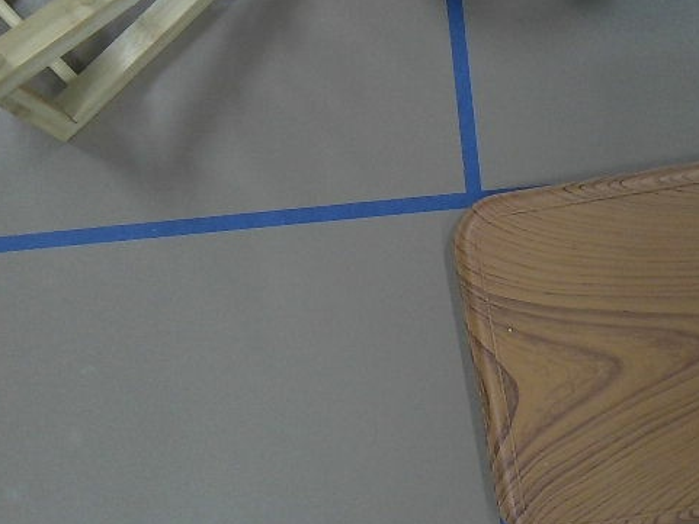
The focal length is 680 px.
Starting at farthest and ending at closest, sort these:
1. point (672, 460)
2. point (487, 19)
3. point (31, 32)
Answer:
point (487, 19)
point (672, 460)
point (31, 32)

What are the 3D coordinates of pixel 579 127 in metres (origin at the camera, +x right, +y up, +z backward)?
(0.145, 0.086, -0.421)

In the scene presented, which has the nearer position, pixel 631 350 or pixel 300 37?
pixel 631 350

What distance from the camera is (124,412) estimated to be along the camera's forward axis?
42.7 cm

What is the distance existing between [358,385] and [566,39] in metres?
0.255

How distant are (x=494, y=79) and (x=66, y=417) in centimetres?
34.2

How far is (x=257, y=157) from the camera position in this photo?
16.92 inches

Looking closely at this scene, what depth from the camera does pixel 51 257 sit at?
1.421ft

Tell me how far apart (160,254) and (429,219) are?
0.170 meters

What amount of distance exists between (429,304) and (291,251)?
9.2 centimetres

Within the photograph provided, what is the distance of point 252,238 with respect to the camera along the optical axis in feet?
1.404

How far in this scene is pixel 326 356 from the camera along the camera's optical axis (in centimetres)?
42.2

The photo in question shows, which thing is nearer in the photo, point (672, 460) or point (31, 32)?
point (31, 32)

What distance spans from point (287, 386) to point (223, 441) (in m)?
0.052

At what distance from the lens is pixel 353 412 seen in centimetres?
42.0

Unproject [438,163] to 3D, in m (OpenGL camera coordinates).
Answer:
(0.056, 0.062, -0.424)

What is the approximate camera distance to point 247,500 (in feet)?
1.379

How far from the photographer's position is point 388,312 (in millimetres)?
421

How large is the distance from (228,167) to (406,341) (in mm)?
157

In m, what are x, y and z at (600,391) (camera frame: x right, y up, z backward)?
(0.151, -0.078, -0.401)

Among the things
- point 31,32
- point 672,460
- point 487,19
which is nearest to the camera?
point 31,32

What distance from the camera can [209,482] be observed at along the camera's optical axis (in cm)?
42.2

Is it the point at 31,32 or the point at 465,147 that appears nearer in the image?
the point at 31,32
